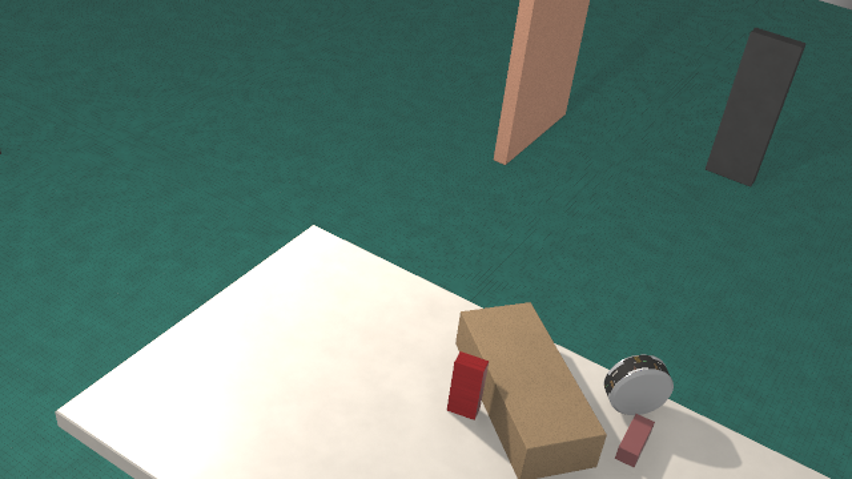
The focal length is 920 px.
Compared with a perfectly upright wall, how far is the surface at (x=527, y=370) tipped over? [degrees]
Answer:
90
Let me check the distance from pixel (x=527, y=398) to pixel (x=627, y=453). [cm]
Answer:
14.1
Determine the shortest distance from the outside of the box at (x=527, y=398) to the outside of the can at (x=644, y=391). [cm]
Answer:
4.7
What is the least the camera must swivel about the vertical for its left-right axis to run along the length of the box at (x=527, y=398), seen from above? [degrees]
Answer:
73
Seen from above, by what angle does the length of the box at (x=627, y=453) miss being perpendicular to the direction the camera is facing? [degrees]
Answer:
61
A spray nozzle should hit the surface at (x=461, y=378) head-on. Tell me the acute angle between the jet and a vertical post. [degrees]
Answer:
90
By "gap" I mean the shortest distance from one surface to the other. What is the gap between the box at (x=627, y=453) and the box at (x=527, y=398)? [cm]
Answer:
2.9
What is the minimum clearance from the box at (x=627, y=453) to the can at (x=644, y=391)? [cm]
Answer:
1.3
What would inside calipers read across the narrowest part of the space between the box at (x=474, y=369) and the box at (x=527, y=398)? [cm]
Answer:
0.7
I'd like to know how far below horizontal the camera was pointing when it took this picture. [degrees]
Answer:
37
